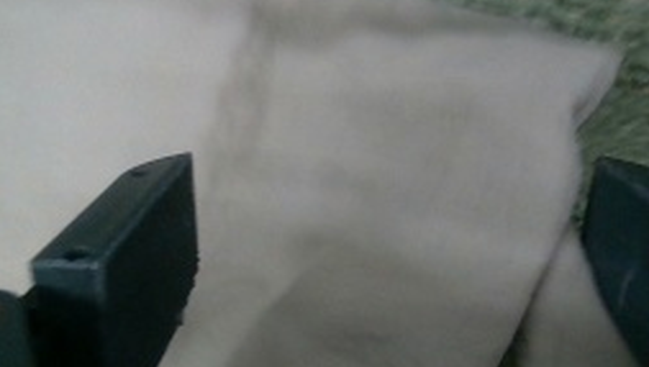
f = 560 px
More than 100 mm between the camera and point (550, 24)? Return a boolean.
true
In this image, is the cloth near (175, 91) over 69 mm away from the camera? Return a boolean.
true
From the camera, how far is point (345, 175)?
118 mm or so.
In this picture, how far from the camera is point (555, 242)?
Somewhere near 96 mm.
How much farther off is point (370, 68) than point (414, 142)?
25 mm, approximately.
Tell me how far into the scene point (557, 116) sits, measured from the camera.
It's 106 mm away.
